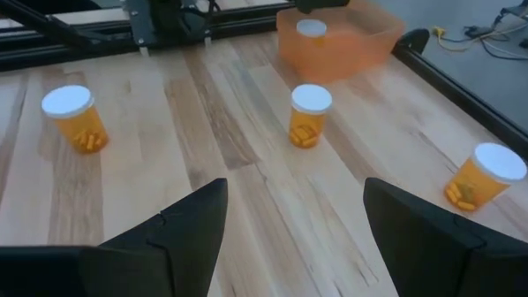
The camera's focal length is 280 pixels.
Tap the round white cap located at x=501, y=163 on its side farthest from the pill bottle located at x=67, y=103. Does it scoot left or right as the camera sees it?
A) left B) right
A
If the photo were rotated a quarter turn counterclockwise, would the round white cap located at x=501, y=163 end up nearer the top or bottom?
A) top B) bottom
A
